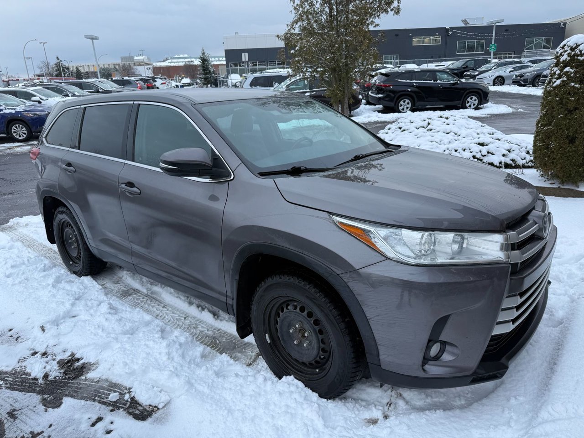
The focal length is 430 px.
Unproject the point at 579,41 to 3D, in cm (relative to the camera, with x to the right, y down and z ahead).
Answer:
(353, -217, 527)

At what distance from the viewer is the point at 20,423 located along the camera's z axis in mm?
2547

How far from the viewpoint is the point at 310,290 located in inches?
90.2

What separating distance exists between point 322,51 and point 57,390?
1092cm

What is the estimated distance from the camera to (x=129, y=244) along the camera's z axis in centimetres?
351

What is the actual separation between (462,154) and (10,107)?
1539cm

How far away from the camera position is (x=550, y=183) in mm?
6004

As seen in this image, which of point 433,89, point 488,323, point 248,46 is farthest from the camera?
point 248,46

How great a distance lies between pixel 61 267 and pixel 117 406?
103 inches

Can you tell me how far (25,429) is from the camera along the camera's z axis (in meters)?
2.51

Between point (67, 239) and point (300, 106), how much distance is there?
112 inches

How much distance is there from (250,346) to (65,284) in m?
2.21

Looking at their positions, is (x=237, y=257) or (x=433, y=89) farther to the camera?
(x=433, y=89)

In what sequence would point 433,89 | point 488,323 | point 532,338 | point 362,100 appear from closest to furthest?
point 488,323 → point 532,338 → point 433,89 → point 362,100

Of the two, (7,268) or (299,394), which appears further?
(7,268)

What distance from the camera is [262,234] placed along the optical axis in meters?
2.43

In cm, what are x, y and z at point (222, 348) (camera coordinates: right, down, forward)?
(-50, 94, 312)

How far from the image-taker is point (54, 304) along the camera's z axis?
3775 mm

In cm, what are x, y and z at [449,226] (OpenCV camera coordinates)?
(76, 4, 206)

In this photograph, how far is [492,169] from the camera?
3098mm

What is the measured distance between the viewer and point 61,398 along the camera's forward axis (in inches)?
107

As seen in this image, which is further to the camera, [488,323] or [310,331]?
[310,331]

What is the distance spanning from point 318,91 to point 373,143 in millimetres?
12839
